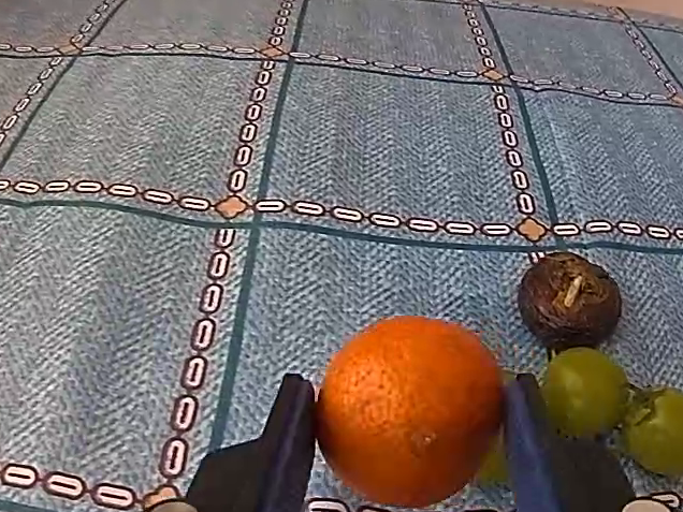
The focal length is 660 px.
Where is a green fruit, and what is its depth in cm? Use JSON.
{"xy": [586, 390], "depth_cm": 19.8}
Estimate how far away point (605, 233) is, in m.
0.282
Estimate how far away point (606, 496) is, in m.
0.085
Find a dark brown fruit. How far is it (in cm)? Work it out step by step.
Position in the image: (569, 303)
Edges: (532, 265), (605, 338)
Apparent span = sqrt((605 - 532)**2 + (338 - 265)**2) = 103 px
Real span ~ 3.7 cm
Depth = focal length * real span / apparent span = 660 * 3.7 / 103 = 23.7 cm
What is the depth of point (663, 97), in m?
0.390
